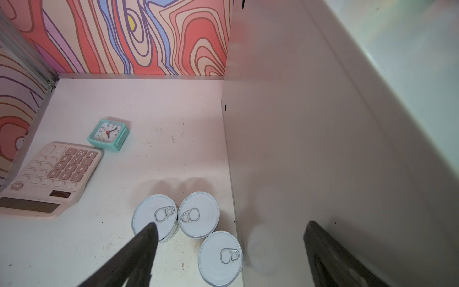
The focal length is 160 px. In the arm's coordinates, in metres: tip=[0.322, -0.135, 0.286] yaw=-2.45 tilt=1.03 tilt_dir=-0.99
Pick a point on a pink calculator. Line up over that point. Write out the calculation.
Pink calculator: at (52, 173)
Spot straight below the gripper: (208, 242)
Error right in the picture ≈ -0.316 m
Error up in the picture ≈ 0.115 m
Picture right, in the arm's axes = (cos(yaw), sin(yaw)) = (cos(-2.45), sin(-2.45)) = (-0.770, -0.638)
Picture up, in the arm's axes = (-sin(yaw), cos(yaw)) = (0.638, -0.770)
Move = error right × picture right + error up × picture up = -0.316 × (-0.770, -0.638) + 0.115 × (0.638, -0.770) = (0.317, 0.113) m
Goal = tip + move = (0.322, -0.135) + (0.317, 0.113) = (0.639, -0.022) m
Distance to move = √(0.317² + 0.113²) = 0.337 m
Lined up before moving (within 0.02 m)? 0.337 ≥ 0.02, so no
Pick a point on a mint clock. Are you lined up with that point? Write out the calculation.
Mint clock: at (108, 134)
Spot straight below the gripper: (208, 242)
Error right in the picture ≈ -0.243 m
Error up in the picture ≈ 0.207 m
Picture right, in the arm's axes = (cos(yaw), sin(yaw)) = (cos(-2.45), sin(-2.45)) = (-0.770, -0.638)
Picture up, in the arm's axes = (-sin(yaw), cos(yaw)) = (0.638, -0.770)
Move = error right × picture right + error up × picture up = -0.243 × (-0.770, -0.638) + 0.207 × (0.638, -0.770) = (0.319, -0.004) m
Goal = tip + move = (0.322, -0.135) + (0.319, -0.004) = (0.641, -0.139) m
Distance to move = √(0.319² + (-0.004)²) = 0.319 m
Lined up (within 0.02 m)? 0.319 ≥ 0.02, so no
